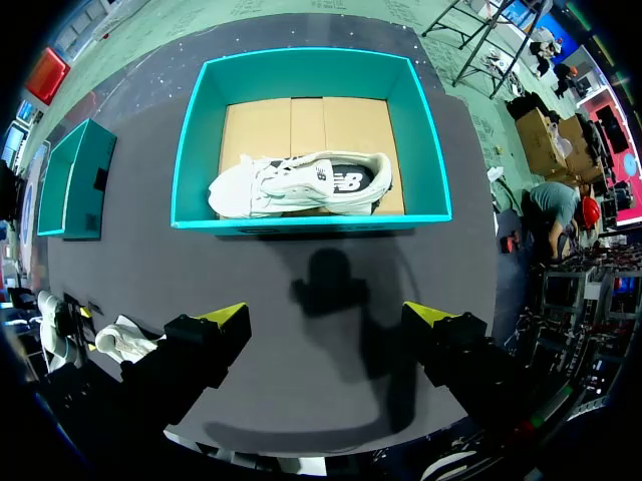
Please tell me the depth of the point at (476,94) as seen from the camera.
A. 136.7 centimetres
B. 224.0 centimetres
A

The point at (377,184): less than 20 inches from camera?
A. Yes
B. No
A

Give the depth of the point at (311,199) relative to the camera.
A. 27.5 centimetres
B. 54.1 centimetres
A

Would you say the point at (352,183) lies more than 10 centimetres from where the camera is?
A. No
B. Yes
B

